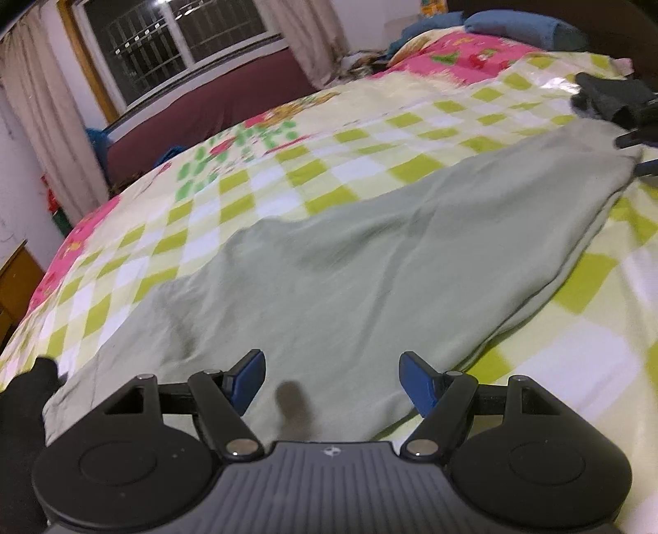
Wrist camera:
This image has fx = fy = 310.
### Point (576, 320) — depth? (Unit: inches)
5.4 in.

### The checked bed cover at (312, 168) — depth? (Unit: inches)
16.1 in.

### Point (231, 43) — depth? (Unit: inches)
64.1 in.

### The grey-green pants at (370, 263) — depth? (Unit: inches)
8.5 in.

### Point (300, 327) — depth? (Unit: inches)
7.7 in.

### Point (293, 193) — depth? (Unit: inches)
14.6 in.

